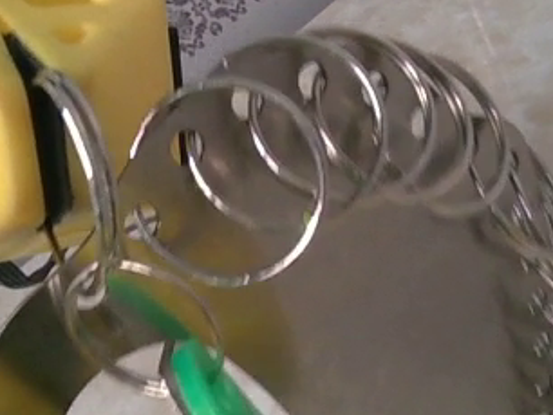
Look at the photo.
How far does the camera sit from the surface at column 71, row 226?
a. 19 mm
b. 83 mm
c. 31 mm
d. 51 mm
b
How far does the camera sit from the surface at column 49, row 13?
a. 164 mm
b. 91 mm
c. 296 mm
b
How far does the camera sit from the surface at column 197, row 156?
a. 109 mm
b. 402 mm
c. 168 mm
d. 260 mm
a
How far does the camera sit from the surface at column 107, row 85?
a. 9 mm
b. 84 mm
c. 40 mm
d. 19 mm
b
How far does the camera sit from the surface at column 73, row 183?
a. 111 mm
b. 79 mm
b
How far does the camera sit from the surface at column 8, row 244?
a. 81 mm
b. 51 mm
a
